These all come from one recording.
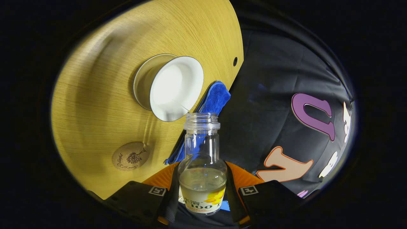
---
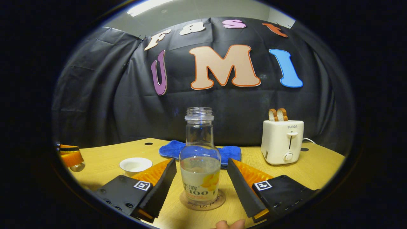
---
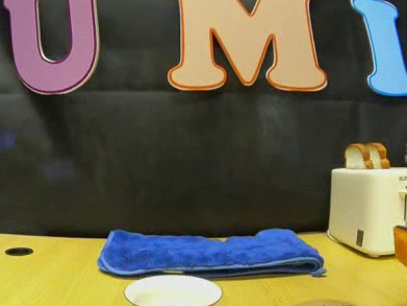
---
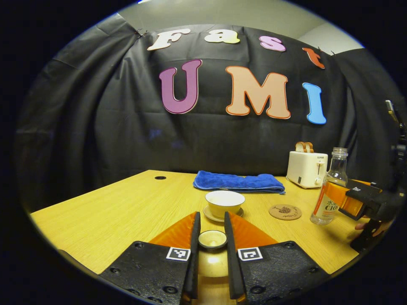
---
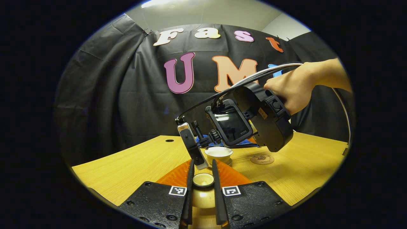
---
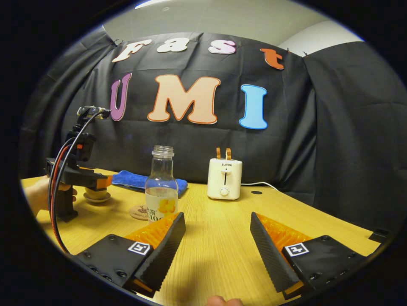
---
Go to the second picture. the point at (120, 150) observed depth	387 millimetres.
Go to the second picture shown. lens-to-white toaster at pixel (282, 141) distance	237 millimetres.
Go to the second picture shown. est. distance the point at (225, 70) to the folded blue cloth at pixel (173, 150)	503 millimetres.
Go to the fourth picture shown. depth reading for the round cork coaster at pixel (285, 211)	261 millimetres.
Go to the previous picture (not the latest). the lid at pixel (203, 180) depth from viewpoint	94 millimetres.
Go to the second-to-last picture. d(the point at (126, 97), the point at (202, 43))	766 millimetres.
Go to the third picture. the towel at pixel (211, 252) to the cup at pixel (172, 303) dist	189 millimetres.
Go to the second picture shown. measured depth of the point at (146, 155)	375 millimetres.
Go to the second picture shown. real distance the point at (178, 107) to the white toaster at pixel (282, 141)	551 millimetres.
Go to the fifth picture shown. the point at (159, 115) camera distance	693 millimetres.
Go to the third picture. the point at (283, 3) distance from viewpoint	656 millimetres.
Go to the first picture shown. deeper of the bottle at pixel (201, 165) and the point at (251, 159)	The point at (251, 159).
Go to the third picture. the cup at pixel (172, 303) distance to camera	256 millimetres.
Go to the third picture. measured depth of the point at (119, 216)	641 millimetres.
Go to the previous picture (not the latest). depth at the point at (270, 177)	176 millimetres.
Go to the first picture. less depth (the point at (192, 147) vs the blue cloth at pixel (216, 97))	The point at (192, 147).
